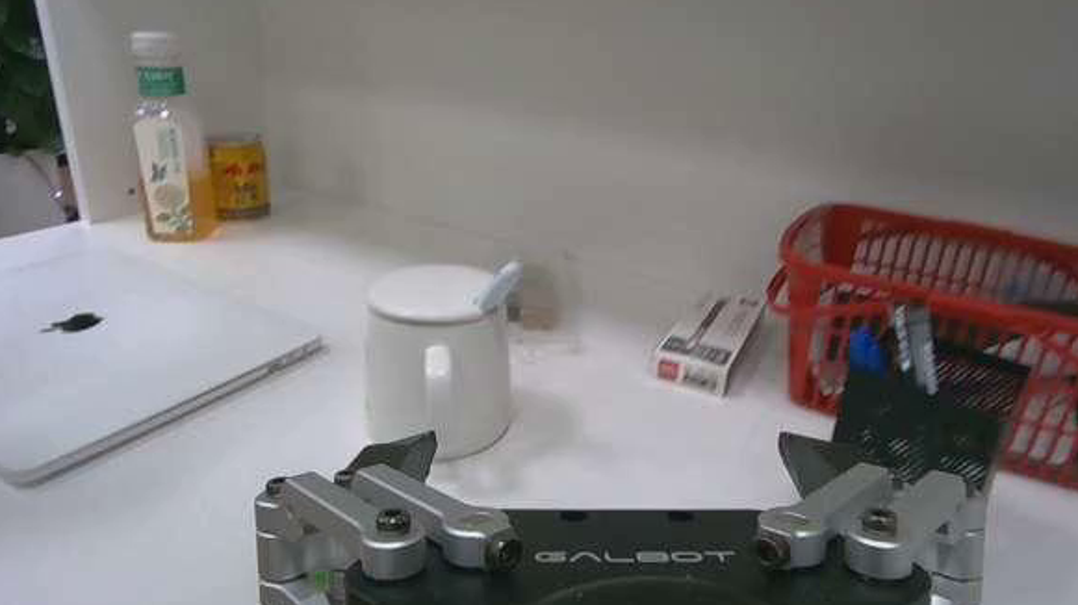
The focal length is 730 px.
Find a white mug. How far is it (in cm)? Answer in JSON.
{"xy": [436, 372], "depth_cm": 38.6}
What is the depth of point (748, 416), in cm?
50.2
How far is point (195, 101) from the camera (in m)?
0.84
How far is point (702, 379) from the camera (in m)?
0.53
